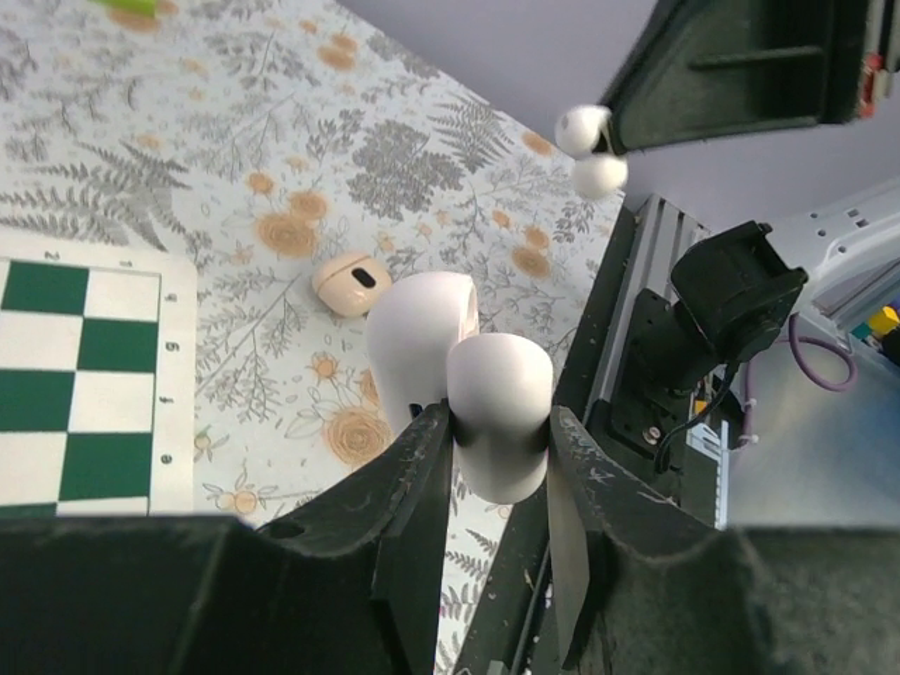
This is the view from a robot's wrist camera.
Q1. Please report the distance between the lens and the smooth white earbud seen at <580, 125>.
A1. 177 mm.

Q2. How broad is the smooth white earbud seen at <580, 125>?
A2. 13 mm.

